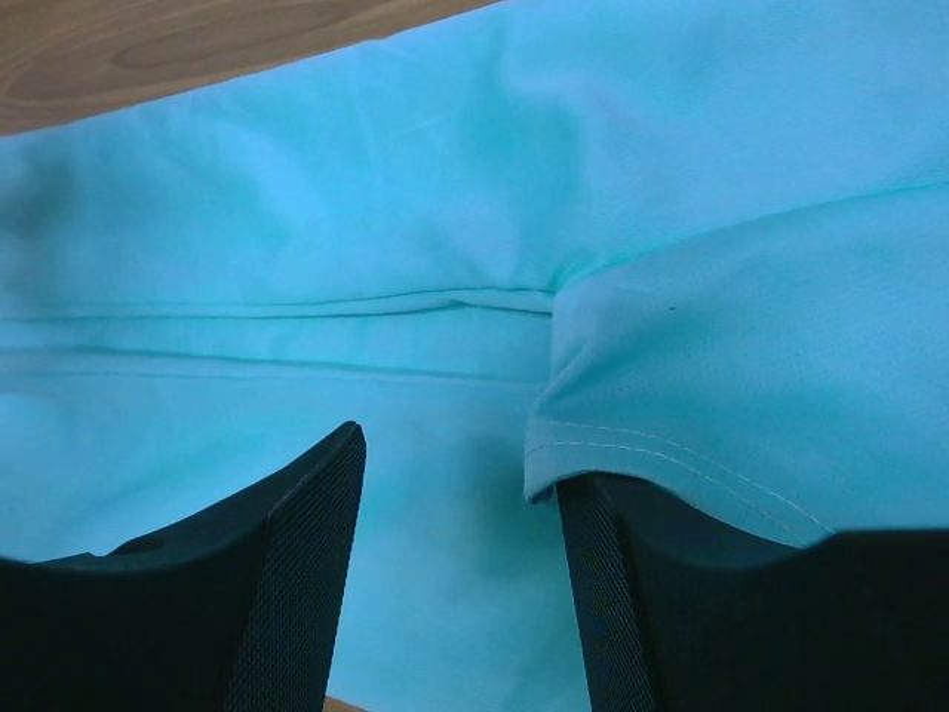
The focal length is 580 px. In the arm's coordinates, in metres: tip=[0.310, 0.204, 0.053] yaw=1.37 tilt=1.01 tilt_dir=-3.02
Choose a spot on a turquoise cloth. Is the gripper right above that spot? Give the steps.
Turquoise cloth: pixel (549, 241)
Spot straight below the gripper: (512, 428)
Offset right in the picture: about 0.019 m
Offset up in the picture: about 0.053 m
Picture right, in the arm's axes = (cos(yaw), sin(yaw)) = (cos(1.37), sin(1.37)) = (0.199, 0.980)
Picture up, in the arm's axes = (-sin(yaw), cos(yaw)) = (-0.980, 0.199)
Move = offset right * picture right + offset up * picture up = 0.019 * (0.199, 0.980) + 0.053 * (-0.980, 0.199) = (-0.048, 0.029) m
Target = tip + move = (0.310, 0.204) + (-0.048, 0.029) = (0.262, 0.233) m
Distance to move = sqrt((-0.048)^2 + 0.029^2) = 0.056 m
Lined up (within 0.02 m)? 0.056 >= 0.02, so no
